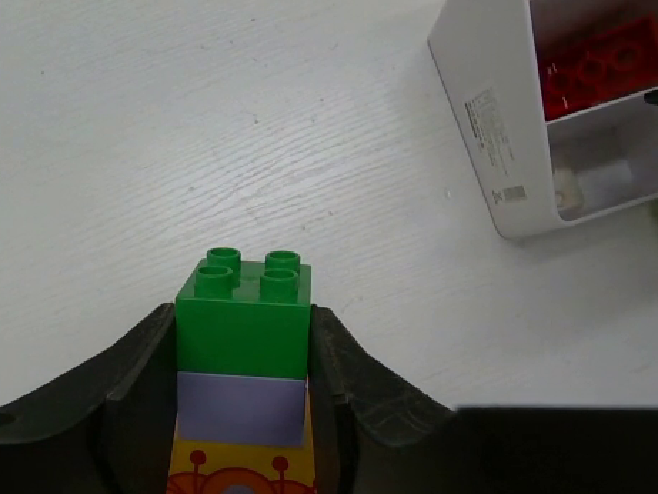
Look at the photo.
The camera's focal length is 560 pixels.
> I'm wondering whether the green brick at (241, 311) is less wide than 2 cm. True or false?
False
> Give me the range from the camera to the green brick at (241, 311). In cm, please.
13.1
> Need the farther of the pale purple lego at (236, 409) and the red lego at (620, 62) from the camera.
red lego
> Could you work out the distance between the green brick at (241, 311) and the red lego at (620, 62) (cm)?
28.1
